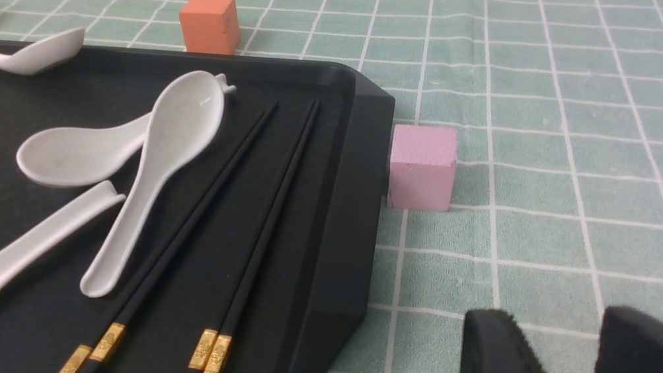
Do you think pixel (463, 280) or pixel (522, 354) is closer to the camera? pixel (522, 354)
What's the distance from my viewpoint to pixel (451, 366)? 26.4cm
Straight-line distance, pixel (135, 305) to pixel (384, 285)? 12.1cm
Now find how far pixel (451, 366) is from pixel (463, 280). 5.0cm
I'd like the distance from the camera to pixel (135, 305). 28.1cm
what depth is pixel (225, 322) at 27.1cm
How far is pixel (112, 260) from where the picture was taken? 29.8cm
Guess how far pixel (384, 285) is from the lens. 29.8cm
